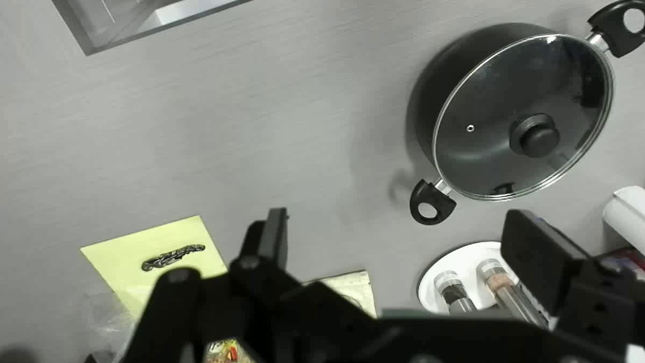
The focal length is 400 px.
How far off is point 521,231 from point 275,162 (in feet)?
1.733

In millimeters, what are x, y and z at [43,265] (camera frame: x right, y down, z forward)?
(-501, 150, 709)

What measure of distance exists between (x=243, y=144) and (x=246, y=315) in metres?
0.531

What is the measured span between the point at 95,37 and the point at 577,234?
3.150 ft

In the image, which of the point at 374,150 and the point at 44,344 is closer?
the point at 374,150

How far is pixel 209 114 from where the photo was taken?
1.934ft

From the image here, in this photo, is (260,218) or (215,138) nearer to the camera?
(215,138)

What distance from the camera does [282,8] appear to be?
0.521 m

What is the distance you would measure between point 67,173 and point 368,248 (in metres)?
0.543

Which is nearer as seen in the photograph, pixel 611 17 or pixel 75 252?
pixel 611 17

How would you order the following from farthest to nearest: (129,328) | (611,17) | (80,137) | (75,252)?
(129,328), (75,252), (80,137), (611,17)

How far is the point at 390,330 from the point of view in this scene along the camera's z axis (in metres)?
0.085

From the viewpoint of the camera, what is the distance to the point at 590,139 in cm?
61.7

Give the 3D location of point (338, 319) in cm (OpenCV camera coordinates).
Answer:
(0.4, 3.0, 8.7)

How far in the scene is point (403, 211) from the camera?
751mm

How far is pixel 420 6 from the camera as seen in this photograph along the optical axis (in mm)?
544

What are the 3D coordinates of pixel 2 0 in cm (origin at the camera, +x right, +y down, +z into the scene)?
(-38.6, -21.9, 47.4)

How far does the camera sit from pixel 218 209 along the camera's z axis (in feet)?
2.266

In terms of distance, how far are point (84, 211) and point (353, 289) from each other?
52.5 cm

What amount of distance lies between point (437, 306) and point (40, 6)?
89.8 centimetres

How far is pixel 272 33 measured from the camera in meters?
0.538

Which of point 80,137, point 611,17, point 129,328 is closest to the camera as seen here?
point 611,17

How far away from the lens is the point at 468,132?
56.6 cm
